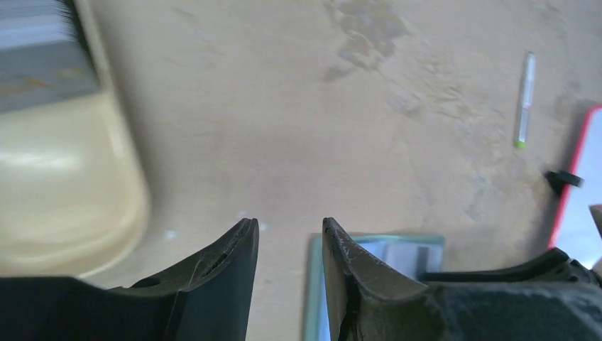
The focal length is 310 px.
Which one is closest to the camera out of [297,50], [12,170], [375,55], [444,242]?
[12,170]

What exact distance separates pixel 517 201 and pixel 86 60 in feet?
1.60

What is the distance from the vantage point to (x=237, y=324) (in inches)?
3.93

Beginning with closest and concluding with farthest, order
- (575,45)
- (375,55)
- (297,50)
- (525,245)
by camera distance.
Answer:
(297,50)
(375,55)
(525,245)
(575,45)

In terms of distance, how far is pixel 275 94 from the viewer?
0.25 meters

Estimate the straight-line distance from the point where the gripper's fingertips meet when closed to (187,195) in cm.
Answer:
11.3

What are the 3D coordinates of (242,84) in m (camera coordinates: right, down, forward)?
(-0.050, -0.071, 0.242)

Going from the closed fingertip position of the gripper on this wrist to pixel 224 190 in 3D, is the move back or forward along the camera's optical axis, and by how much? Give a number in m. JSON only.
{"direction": "forward", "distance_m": 0.090}

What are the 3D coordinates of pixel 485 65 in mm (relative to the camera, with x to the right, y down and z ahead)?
(222, -133, 373)

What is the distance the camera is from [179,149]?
0.22 m

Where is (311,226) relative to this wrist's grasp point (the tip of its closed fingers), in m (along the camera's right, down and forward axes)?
(0.013, 0.022, 0.125)

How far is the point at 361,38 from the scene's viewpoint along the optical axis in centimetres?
29.1

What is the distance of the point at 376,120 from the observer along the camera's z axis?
30.1 centimetres

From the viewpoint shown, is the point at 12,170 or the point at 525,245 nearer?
the point at 12,170

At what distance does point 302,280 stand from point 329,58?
201mm

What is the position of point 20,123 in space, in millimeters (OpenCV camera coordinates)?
(-171, -30, 181)

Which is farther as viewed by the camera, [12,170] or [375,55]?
[375,55]

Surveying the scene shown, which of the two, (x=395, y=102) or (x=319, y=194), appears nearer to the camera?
(x=319, y=194)

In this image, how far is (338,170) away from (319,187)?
0.03 metres

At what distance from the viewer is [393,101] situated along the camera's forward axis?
1.018 feet

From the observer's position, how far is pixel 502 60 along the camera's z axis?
38.7 cm

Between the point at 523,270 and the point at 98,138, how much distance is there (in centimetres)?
34.7

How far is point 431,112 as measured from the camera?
1.098 feet

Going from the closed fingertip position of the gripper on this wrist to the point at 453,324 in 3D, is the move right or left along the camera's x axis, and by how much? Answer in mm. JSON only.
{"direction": "right", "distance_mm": 22}

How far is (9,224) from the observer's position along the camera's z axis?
182 millimetres

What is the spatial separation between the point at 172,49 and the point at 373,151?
195 millimetres

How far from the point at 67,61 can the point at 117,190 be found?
85mm
